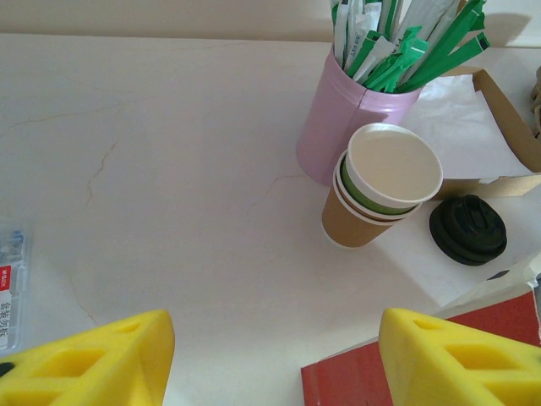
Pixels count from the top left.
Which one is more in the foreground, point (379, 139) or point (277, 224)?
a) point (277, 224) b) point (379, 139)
b
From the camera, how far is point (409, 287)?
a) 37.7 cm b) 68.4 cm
a
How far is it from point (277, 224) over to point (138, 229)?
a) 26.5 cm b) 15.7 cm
b
